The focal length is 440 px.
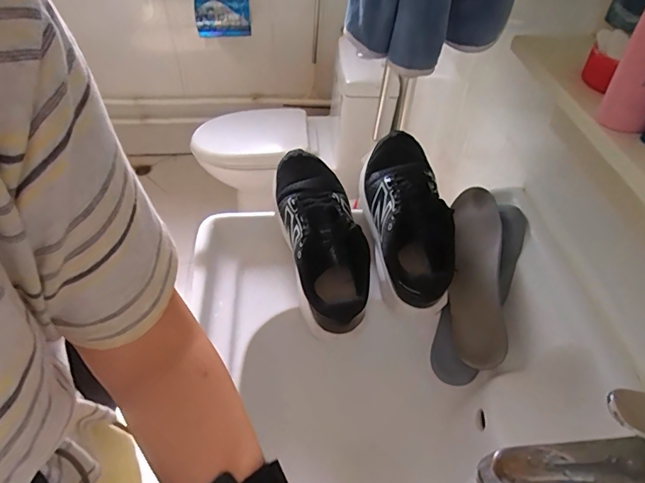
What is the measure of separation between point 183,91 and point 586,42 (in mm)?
2007

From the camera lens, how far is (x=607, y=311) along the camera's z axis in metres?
0.482

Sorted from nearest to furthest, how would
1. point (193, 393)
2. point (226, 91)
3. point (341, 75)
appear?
point (193, 393) < point (341, 75) < point (226, 91)

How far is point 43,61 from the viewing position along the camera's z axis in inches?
7.87

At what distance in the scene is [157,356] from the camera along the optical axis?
0.308m

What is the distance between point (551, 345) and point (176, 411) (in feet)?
1.390

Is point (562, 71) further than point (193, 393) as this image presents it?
Yes

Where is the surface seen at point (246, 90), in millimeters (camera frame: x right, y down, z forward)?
(-380, -754, 2203)

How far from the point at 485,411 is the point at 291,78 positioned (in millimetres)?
1941

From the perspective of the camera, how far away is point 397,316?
60.3cm

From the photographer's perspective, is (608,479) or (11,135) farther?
(608,479)

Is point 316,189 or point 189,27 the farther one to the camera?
point 189,27

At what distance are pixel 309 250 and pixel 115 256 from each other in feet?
1.057

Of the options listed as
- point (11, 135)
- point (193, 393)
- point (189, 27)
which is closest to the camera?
point (11, 135)

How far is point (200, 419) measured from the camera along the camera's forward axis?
302mm

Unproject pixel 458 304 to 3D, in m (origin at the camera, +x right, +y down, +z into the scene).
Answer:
(0.178, 0.082, 0.580)

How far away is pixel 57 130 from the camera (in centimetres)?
21.0

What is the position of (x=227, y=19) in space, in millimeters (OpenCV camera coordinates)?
(-399, -930, 1851)

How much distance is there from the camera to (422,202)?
575 mm

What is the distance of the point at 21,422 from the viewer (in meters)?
0.208

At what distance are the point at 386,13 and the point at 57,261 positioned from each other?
0.433 meters

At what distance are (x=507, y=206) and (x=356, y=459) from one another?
0.408 metres

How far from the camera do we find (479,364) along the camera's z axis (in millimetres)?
530
